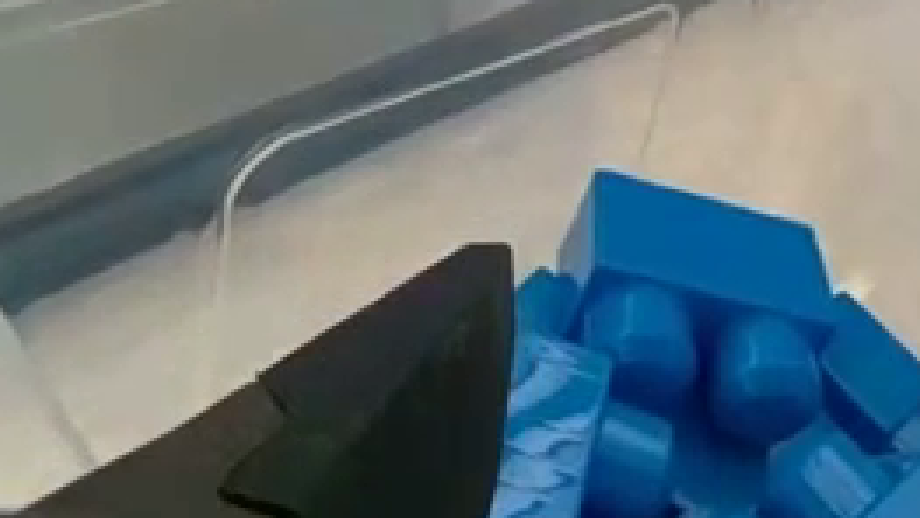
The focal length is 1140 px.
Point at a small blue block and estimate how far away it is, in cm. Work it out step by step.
Pixel: (760, 358)
Edge pixels: (766, 313), (766, 442)
Apparent size = 442 - 313 = 129 px
True size ≈ 3.1 cm
Depth = focal length × true size / apparent size = 1140 × 3.1 / 129 = 27.4 cm
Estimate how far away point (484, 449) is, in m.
0.09
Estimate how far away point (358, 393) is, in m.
0.07
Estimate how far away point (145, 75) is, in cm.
17.7
